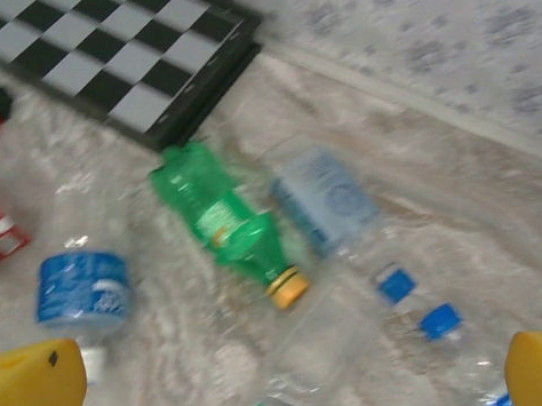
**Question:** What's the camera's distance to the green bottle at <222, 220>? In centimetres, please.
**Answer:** 34.5 cm

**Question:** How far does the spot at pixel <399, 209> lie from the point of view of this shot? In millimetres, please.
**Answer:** 415 mm

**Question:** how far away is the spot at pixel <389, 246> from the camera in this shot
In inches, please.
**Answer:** 13.8 in

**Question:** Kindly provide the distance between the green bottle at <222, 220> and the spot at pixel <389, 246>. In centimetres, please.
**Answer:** 13.3 cm

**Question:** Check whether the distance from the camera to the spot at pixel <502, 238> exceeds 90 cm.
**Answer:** No

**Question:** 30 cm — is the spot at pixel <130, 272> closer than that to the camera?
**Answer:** No

